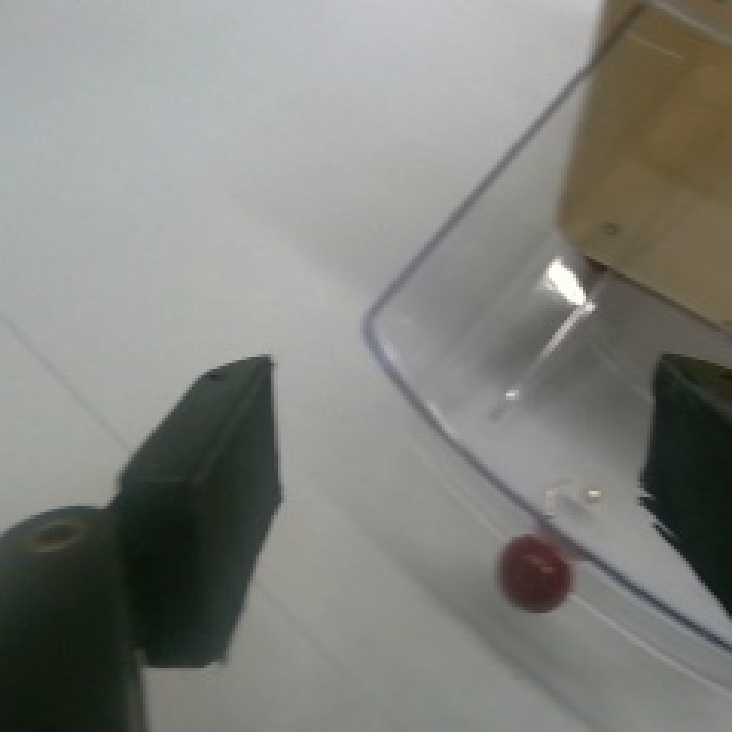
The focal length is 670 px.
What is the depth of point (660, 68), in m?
0.202
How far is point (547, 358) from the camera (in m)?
0.213
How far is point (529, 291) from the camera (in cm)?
22.2
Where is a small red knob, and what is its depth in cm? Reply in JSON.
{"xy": [532, 574], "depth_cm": 14.4}
